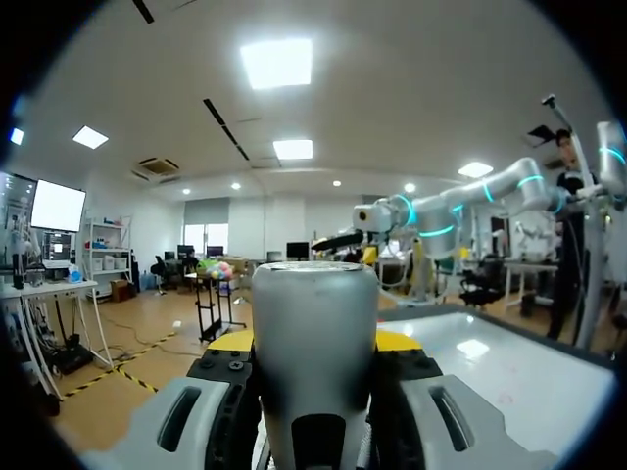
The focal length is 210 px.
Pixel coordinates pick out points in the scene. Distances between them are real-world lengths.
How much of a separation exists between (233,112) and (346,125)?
4.894ft

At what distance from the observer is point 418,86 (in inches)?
60.97

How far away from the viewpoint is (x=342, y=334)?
2.63 inches

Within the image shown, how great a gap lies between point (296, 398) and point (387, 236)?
1.494 ft

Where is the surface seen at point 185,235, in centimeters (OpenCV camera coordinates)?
(-345.0, -18.0, 460.5)

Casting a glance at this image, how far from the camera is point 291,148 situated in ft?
10.06

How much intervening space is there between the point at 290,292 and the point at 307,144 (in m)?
3.29

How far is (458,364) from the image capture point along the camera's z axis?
285 millimetres

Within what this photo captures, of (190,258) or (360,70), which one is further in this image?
(190,258)

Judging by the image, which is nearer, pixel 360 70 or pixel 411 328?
pixel 411 328

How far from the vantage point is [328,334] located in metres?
0.07

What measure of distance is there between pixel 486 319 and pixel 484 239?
5.08 m

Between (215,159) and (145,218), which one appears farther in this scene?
(145,218)

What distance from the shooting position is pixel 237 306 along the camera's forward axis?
3388mm

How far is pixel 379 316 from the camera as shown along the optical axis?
0.66m

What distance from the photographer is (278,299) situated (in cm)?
6.9

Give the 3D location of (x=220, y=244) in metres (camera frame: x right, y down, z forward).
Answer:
(-2.352, 0.046, 4.623)

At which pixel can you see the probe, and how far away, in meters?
[314, 322], 0.066 meters
